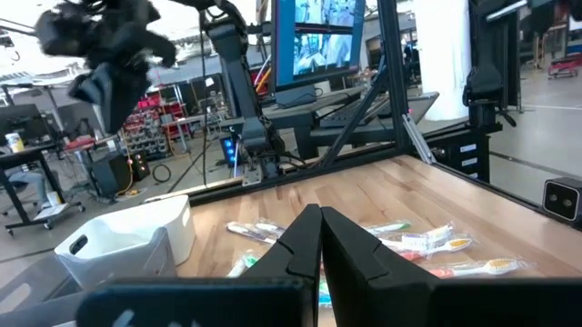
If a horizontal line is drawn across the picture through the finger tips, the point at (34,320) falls below it.
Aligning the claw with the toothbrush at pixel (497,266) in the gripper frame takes 21.4 centimeters to the right and 15.7 centimeters down.
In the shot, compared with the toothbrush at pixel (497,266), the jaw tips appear higher.
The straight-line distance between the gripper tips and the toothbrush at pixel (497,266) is 31.3 centimeters.
